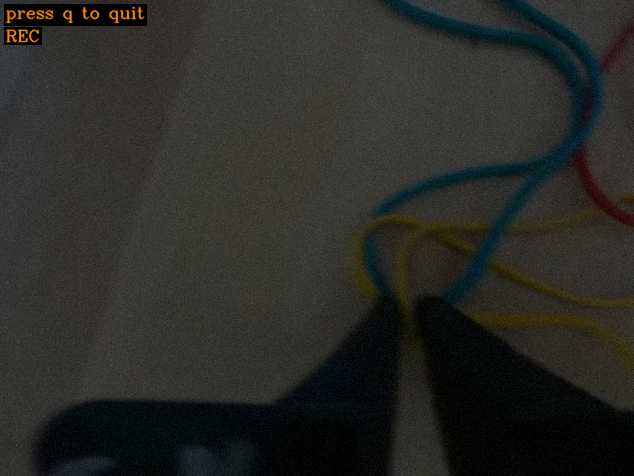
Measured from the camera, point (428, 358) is 9.2cm away.
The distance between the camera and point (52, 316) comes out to 11.0cm.
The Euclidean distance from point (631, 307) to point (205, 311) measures 9.5cm.
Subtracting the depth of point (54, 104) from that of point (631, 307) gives -2.8cm.
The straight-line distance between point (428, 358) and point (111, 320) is 7.5cm.
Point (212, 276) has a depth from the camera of 10.3cm.
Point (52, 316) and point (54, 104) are 5.3cm apart.
